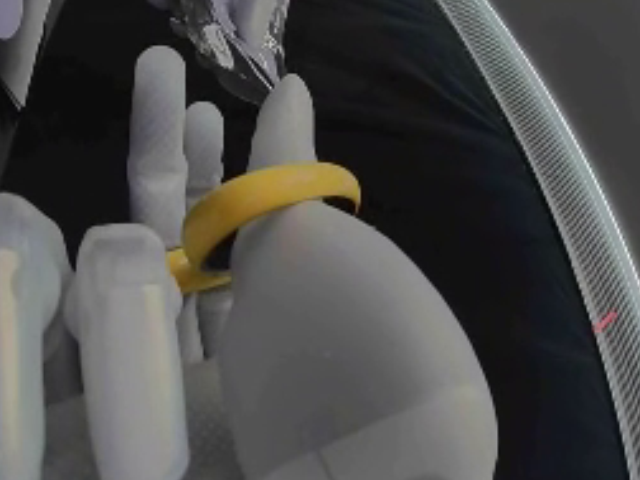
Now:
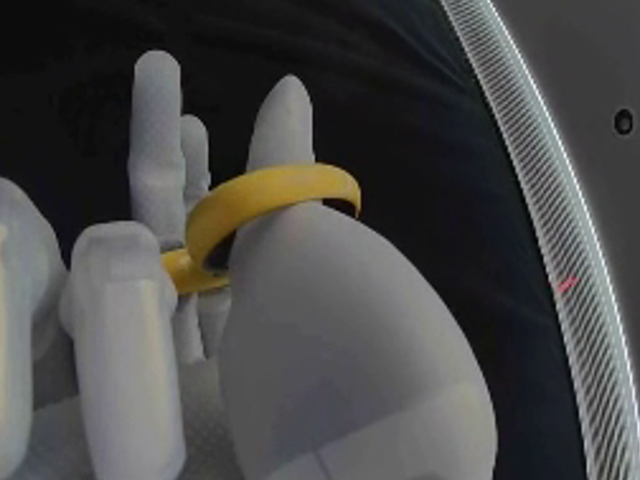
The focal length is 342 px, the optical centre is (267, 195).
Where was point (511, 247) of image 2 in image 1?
[550, 288]
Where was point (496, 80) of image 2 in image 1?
[525, 116]
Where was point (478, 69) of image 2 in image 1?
[506, 108]
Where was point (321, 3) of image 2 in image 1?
[347, 63]
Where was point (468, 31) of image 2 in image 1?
[493, 70]
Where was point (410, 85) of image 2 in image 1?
[440, 135]
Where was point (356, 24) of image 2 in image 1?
[383, 79]
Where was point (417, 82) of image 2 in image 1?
[447, 131]
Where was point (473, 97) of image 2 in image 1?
[503, 137]
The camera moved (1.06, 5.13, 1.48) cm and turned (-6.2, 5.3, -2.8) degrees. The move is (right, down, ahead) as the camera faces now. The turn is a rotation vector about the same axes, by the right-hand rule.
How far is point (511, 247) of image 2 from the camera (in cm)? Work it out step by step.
In image 1: (550, 288)
Lens distortion: too large to triangulate
Depth by eye: about 109.6 cm
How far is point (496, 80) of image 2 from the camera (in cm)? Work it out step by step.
In image 1: (525, 116)
Lens distortion: too large to triangulate
Depth by eye: about 134.4 cm
